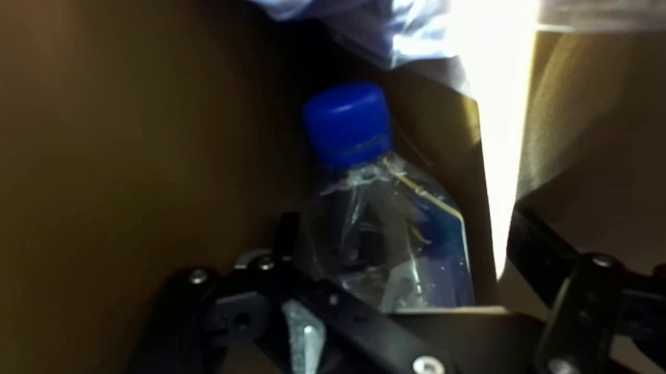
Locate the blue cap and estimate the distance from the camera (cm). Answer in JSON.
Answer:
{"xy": [349, 124], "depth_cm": 13.4}

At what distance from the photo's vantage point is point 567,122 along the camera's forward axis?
130 millimetres

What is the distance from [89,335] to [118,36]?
0.07 m

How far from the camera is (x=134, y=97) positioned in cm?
9.8

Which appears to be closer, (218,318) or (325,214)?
(218,318)

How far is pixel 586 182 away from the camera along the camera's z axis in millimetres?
139

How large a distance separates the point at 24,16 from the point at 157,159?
0.137ft

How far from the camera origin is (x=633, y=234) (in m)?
0.14

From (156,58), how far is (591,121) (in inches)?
5.36

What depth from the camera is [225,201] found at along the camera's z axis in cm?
13.2

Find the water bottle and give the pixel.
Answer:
(384, 228)

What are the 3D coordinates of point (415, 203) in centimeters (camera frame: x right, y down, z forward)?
(3.1, 0.6, 14.4)

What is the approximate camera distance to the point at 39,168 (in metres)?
0.08

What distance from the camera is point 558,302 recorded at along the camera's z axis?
9.1 cm

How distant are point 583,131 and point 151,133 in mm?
136

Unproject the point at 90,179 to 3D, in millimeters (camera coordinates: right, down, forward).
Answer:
(-56, -2, 88)

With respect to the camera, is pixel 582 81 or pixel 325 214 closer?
pixel 582 81

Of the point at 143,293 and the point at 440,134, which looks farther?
the point at 440,134

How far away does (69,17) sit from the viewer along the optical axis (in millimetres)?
83

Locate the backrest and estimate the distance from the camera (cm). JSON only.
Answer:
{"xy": [130, 171], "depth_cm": 9.8}
